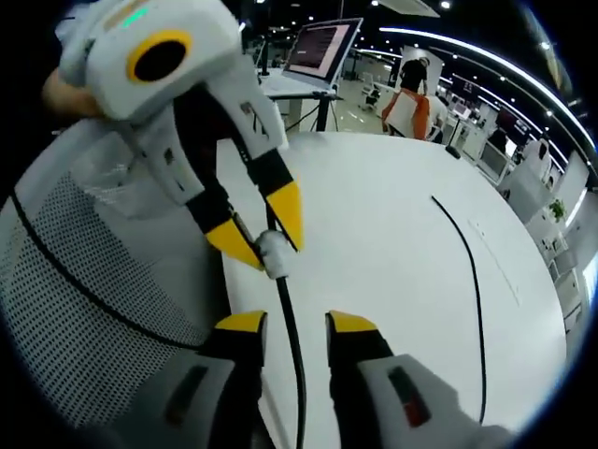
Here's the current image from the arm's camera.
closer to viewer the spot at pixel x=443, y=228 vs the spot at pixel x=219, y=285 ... spot at pixel x=219, y=285
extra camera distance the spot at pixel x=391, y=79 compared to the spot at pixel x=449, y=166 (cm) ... 310
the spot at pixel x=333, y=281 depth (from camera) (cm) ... 25
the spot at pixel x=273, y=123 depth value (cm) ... 10
